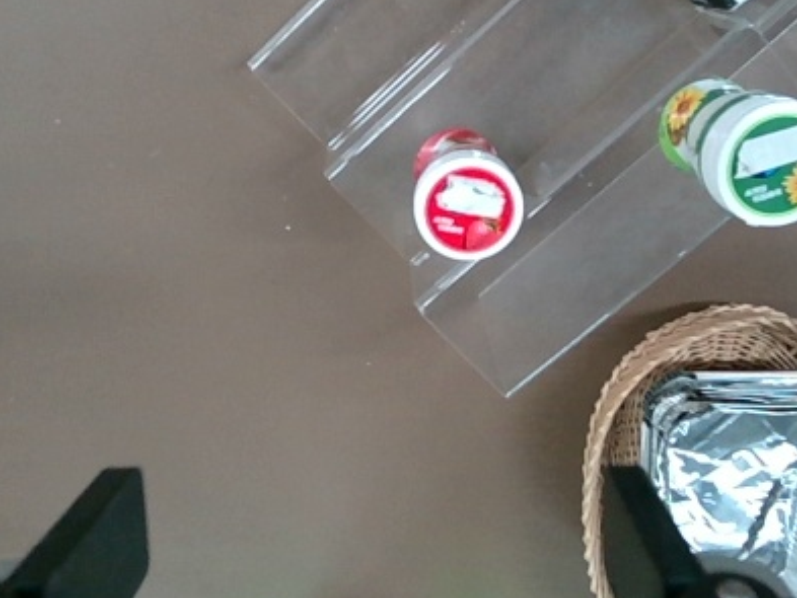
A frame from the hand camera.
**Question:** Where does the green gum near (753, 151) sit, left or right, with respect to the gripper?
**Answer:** right

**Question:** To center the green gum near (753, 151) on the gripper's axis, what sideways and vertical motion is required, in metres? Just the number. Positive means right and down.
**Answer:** [0.144, -0.053]

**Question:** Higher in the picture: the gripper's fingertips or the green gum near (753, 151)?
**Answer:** The green gum near (753, 151).

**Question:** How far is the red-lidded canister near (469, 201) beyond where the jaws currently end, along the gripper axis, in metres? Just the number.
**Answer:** 0.239

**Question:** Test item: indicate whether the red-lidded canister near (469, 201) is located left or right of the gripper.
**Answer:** right

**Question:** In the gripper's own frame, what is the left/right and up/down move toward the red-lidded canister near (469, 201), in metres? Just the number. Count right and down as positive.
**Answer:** [0.029, -0.024]

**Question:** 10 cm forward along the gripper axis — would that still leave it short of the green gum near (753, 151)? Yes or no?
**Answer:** Yes.

